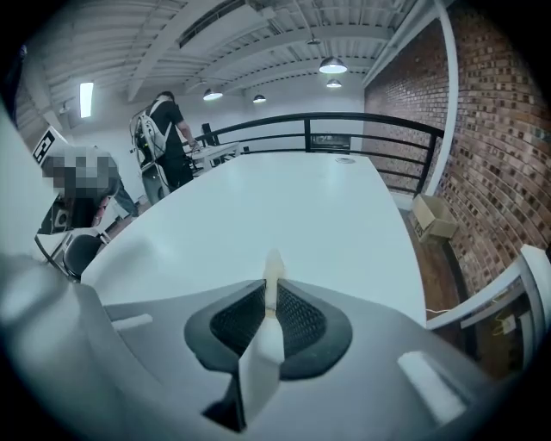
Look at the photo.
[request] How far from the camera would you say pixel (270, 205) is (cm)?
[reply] The depth is 23.1 centimetres.
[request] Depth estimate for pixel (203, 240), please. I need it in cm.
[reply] The depth is 18.1 centimetres.
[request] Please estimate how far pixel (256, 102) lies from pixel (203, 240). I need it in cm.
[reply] I get 583.7 centimetres.
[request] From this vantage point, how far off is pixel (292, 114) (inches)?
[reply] About 45.1 inches from the camera.
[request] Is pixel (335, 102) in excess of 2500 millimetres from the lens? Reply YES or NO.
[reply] YES
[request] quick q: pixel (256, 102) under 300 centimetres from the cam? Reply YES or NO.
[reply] NO
